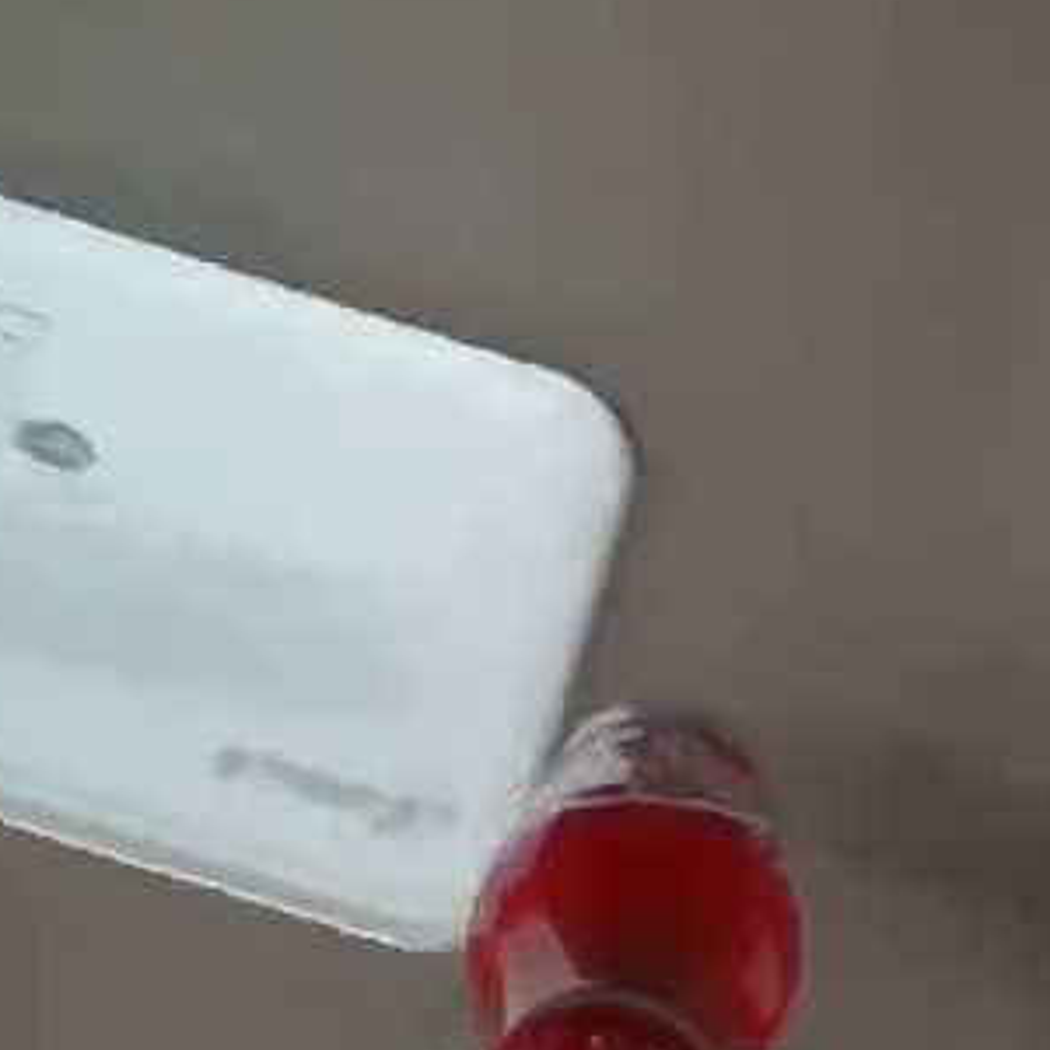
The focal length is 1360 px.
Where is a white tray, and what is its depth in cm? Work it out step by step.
Pixel: (173, 565)
Edge pixels: (53, 833), (229, 276)
Size in the image = √((229 - 53)² + (833 - 276)²) = 584 px
Real size ≈ 22.3 cm
Depth = focal length × real size / size in the image = 1360 × 22.3 / 584 = 51.9 cm
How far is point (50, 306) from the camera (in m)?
0.483
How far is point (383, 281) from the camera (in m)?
0.478
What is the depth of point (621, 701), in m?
0.505
